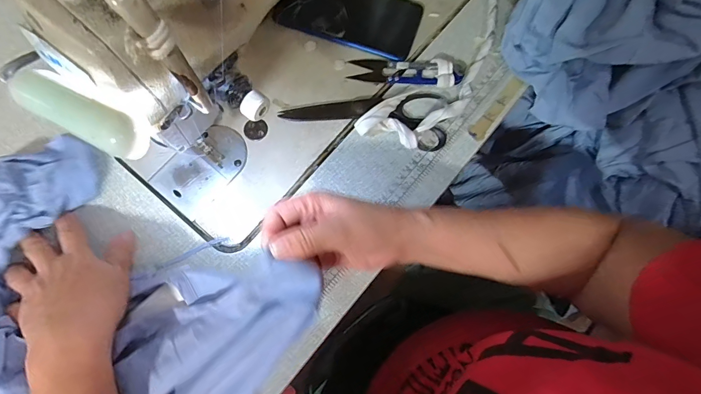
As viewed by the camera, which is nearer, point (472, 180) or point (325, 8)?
point (325, 8)

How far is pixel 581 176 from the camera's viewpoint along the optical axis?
0.476 m

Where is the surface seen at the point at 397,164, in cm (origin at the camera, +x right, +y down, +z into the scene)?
(4.6, -3.3, 38.6)

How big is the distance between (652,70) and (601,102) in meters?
0.045

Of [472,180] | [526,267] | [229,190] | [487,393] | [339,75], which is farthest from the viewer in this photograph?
[472,180]

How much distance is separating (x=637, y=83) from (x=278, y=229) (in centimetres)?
37.8

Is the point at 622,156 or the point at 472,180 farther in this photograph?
the point at 472,180

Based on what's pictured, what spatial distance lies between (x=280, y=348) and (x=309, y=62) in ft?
0.958

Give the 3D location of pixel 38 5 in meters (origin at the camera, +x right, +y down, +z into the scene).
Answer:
(-0.141, -0.086, 0.163)

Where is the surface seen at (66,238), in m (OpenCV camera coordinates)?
(-0.252, 0.037, 0.315)

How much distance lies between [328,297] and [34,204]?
28.7cm

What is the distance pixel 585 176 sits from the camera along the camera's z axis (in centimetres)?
47.5

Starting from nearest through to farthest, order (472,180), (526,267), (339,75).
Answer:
(526,267) < (339,75) < (472,180)

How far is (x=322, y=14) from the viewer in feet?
1.358

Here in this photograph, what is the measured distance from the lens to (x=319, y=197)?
293mm

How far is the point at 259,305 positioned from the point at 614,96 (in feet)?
1.323

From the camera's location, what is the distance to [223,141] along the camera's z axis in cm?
38.0

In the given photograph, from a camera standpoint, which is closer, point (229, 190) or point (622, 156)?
point (229, 190)

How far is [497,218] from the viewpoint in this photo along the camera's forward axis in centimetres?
33.3

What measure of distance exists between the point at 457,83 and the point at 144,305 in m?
0.371

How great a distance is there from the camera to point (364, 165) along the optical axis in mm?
383

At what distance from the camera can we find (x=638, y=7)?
378 millimetres

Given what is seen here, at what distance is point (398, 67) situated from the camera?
0.410 m
